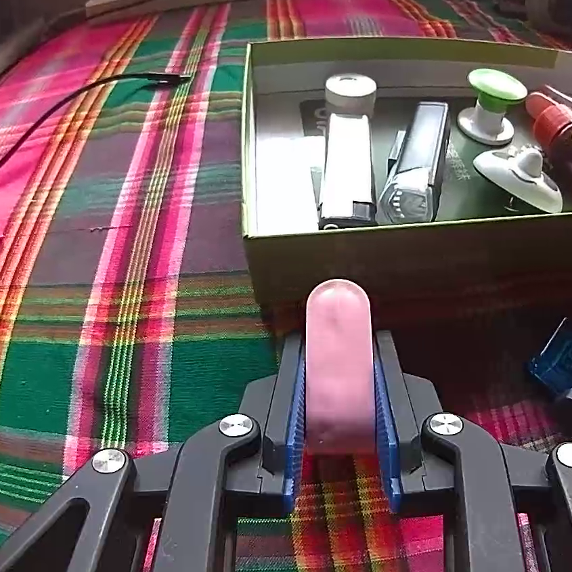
the smooth pink rounded stick seen at (340, 407) width estimate (cm): 1.7
shallower of the smooth pink rounded stick seen at (340, 407) and the green-topped white spool seen at (483, 123): smooth pink rounded stick
distance from camera to the plaid cloth seen at (81, 309) (cm): 14.1
